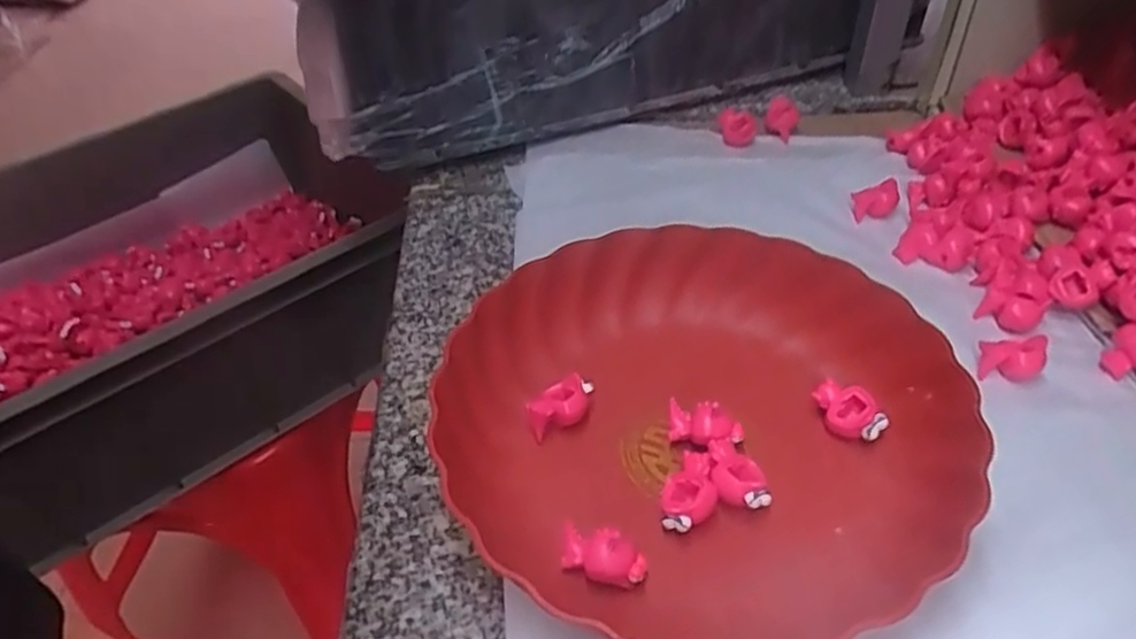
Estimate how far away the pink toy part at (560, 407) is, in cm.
39.9
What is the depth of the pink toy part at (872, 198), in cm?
52.5
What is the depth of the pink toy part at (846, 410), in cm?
38.8
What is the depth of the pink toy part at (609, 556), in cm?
33.4
